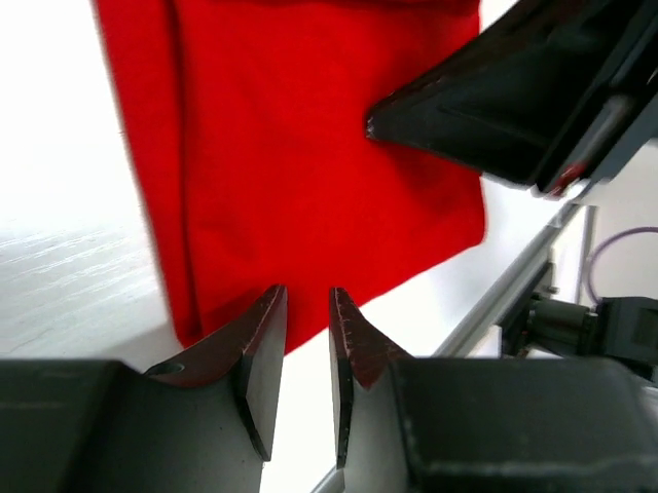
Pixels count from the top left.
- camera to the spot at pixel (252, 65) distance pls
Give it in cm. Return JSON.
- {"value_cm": 14.6}
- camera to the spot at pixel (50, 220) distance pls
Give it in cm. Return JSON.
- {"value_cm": 10.7}
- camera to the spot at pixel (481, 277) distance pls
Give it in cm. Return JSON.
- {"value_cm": 35.9}
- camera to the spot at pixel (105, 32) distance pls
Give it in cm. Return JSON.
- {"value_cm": 10.8}
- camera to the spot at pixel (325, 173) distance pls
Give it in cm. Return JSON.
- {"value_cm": 18.4}
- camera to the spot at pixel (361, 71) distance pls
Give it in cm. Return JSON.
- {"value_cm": 19.0}
